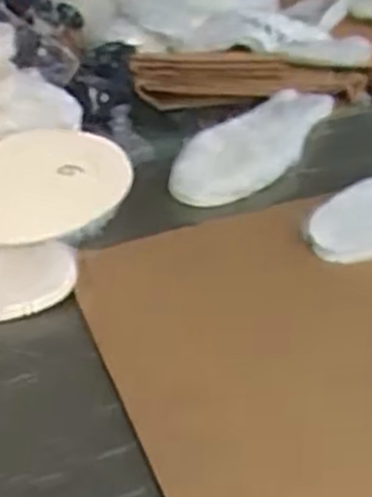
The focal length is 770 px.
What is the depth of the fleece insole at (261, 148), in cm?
80.3
